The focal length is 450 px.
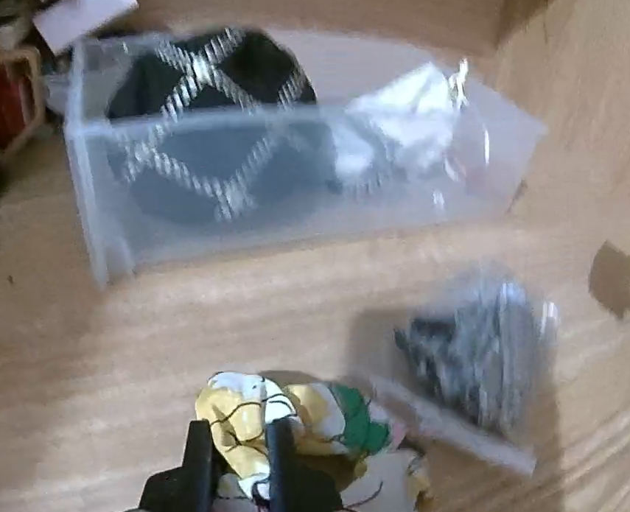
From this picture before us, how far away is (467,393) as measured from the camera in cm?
15.4

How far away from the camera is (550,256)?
10.77 inches

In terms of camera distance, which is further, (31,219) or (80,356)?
(31,219)

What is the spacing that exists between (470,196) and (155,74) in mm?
184

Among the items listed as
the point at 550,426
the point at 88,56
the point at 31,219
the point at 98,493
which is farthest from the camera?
the point at 88,56

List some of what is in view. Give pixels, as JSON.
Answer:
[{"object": "clear plastic bin", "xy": [389, 199]}]

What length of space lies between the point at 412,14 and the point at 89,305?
45.1 centimetres

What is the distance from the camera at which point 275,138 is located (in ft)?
0.586

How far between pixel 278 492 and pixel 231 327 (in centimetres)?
10.6

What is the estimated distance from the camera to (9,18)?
0.217m

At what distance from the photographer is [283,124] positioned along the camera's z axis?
0.572 feet

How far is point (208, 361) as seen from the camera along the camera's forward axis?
0.167 m

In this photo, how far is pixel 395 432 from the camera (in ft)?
0.443

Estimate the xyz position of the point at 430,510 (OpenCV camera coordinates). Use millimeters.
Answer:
(41, 80, 128)

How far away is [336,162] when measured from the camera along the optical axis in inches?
7.92

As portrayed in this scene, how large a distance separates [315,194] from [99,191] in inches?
3.82

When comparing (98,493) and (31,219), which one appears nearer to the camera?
(98,493)

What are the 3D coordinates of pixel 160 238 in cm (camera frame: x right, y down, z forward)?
(-6.7, -0.9, 18.9)
